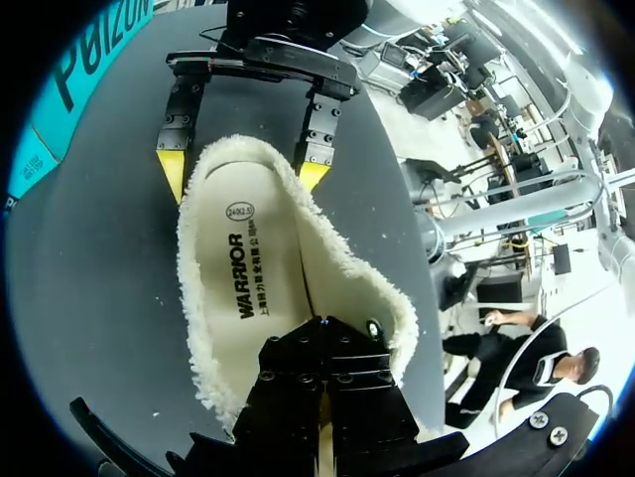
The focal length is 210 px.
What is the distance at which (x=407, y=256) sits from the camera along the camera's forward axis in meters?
0.225

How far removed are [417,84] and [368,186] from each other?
6.661 feet

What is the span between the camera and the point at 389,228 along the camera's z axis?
218mm

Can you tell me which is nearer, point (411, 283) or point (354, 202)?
point (354, 202)

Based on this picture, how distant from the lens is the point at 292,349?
0.078 meters

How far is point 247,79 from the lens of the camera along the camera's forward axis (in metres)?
0.166

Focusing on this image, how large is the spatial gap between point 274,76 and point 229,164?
2.68 inches

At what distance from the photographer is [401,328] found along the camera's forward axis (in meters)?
0.072

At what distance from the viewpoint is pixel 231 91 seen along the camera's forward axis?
0.510 ft

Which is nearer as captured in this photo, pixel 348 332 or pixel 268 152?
pixel 348 332

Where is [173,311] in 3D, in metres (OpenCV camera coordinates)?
(-0.104, 0.046, 0.112)

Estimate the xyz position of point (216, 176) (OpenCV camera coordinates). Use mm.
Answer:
(-65, -41, 111)

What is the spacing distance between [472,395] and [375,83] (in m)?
2.424

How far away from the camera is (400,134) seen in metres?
1.543

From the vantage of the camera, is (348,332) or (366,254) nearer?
(348,332)

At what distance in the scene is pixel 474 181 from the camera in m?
1.821

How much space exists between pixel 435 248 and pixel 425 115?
1.679 metres

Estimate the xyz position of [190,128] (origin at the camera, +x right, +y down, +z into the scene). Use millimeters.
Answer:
(-80, -69, 92)

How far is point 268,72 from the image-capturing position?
0.313 feet

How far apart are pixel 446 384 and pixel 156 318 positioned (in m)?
2.033

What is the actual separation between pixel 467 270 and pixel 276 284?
3.490 feet

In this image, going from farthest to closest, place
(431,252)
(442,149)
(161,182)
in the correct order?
(442,149) > (431,252) > (161,182)

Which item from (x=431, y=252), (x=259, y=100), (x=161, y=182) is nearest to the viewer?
(x=161, y=182)
